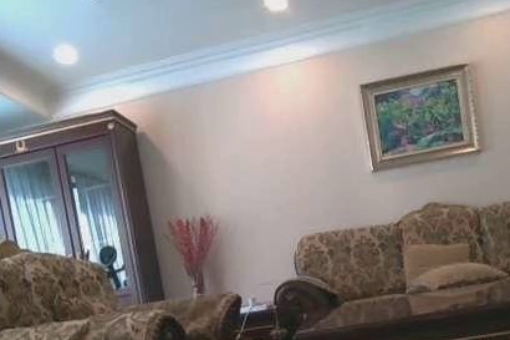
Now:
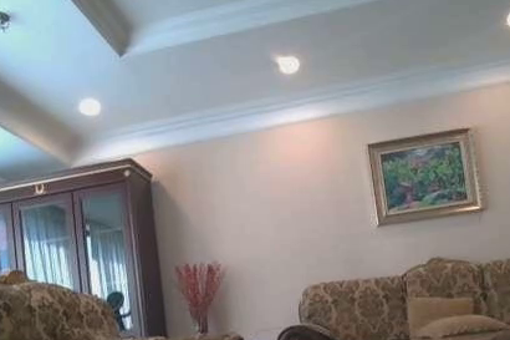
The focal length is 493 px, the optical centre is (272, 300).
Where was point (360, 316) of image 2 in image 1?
[356, 266]
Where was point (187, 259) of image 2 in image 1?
[178, 212]
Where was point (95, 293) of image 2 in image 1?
[87, 251]
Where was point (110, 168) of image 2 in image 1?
[92, 121]
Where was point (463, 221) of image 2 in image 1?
[459, 163]
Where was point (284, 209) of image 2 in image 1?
[275, 157]
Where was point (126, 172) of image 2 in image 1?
[109, 125]
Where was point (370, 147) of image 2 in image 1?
[362, 88]
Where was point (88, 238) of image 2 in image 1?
[76, 194]
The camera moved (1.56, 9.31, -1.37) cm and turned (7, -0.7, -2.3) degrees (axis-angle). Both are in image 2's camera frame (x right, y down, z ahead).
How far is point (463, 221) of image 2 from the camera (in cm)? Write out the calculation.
Same point in image 1: (459, 163)
Lens distortion: small
Without the rotation = (459, 163) rotated by (-7, 0.7, 2.3) degrees = (465, 233)
Shift in y = 233 - 221 = 12 px
Pixels from centre = 233 - 300 = -67 px
Depth = (focal length * move down - pixels from centre * move ahead) / shift = (493 * 9.31 - (-67) * (-1.37)) / 12 = (4589.83 - 91.79) / 12 = 4498.04 / 12 = 374.8 cm
